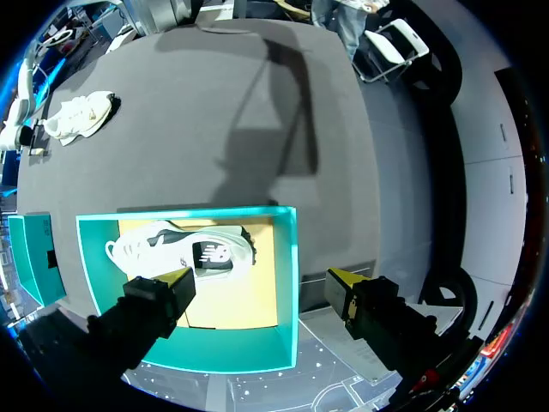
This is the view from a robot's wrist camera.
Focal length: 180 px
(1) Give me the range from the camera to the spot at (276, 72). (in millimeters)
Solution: Approximately 368 mm.
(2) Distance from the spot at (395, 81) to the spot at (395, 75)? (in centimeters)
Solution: Approximately 8 cm.
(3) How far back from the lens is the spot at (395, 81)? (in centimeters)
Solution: Approximately 135 cm.
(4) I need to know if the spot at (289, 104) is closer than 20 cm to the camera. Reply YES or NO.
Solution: NO.
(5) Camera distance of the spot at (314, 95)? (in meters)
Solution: Approximately 0.38 m.
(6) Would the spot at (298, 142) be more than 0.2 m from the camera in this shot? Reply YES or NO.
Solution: YES.
